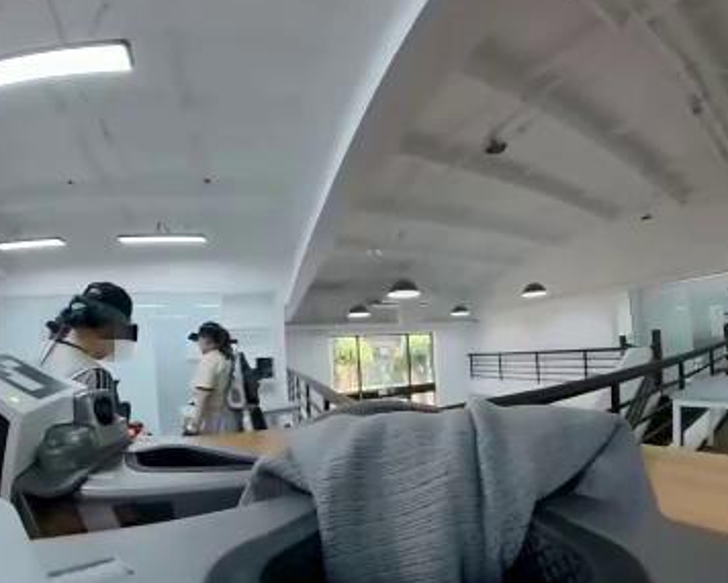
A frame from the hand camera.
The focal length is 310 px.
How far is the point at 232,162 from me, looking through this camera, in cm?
Roughly 419.9 centimetres from the viewpoint.

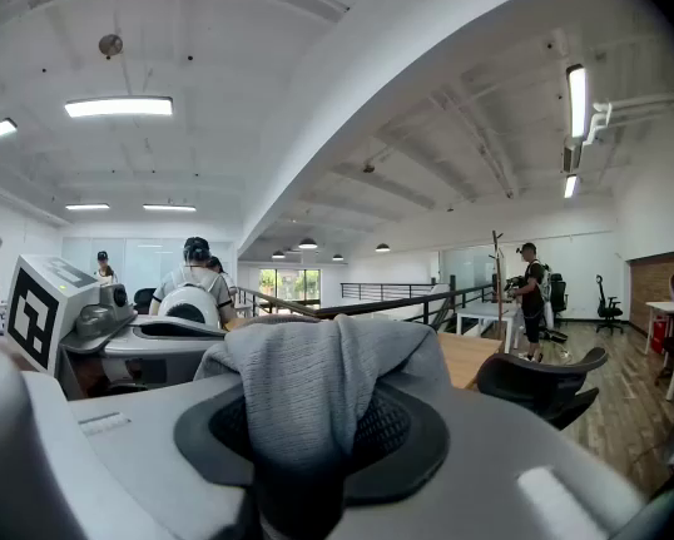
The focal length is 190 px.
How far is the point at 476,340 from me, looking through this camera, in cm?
Roughly 134.6 centimetres from the viewpoint.

